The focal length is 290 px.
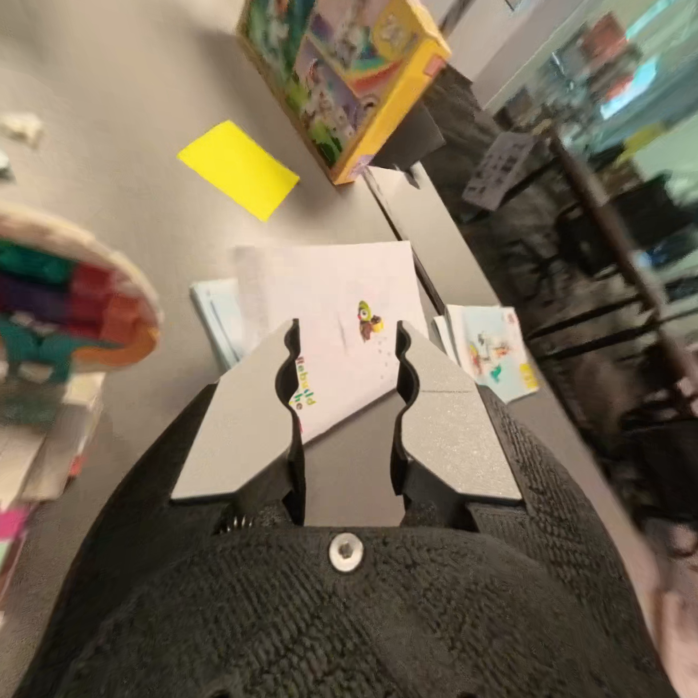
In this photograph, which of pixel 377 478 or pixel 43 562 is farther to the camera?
pixel 377 478

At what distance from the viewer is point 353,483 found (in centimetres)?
21.0

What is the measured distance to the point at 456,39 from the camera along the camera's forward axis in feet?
11.131

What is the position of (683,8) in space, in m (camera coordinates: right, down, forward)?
(4.379, -4.455, 3.832)

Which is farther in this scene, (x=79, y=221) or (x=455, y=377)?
(x=79, y=221)

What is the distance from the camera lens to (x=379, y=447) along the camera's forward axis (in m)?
0.234

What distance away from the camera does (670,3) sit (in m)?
3.809

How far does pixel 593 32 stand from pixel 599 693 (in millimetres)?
6340

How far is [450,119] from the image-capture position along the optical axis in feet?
10.127

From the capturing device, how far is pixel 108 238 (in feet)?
0.581

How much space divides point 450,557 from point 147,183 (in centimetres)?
26.6

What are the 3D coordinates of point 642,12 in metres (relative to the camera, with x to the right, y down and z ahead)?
(3.838, -4.404, 3.829)

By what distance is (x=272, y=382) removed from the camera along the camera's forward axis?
0.310 feet

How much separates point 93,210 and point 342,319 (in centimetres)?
16.5

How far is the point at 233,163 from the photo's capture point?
25.5cm

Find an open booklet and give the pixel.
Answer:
(328, 321)

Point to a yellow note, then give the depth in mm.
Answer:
(238, 168), 256 mm

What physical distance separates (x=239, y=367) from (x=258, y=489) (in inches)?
1.83

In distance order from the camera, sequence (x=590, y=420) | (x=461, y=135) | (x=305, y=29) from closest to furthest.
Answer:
(x=305, y=29)
(x=590, y=420)
(x=461, y=135)
